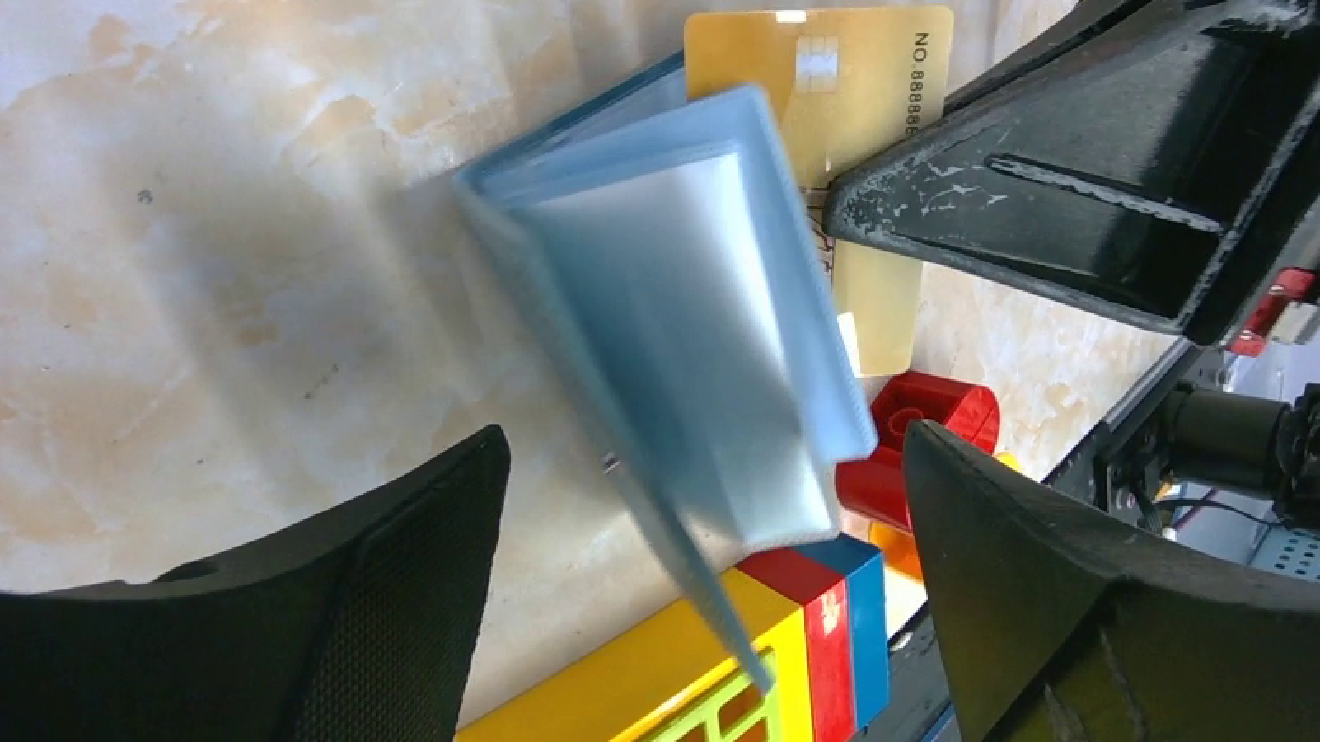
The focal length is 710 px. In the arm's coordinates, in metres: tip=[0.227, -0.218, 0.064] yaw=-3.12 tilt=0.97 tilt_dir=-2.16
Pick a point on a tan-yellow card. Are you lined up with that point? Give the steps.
Tan-yellow card: pixel (846, 65)
Spot straight below the gripper: (710, 438)
Offset right in the picture ≈ 0.024 m
Offset up in the picture ≈ 0.077 m
Picture right, in the arm's axes = (cos(yaw), sin(yaw)) = (cos(-3.12), sin(-3.12)) = (-1.000, -0.022)
Picture up, in the arm's axes = (-sin(yaw), cos(yaw)) = (0.022, -1.000)
Move = offset right × picture right + offset up × picture up = 0.024 × (-1.000, -0.022) + 0.077 × (0.022, -1.000) = (-0.022, -0.078) m
New position = tip + move = (0.227, -0.218) + (-0.022, -0.078) = (0.205, -0.296) m
Length of the move = √((-0.022)² + (-0.078)²) = 0.081 m
Lined up (within 0.02 m)? 0.081 ≥ 0.02, so no
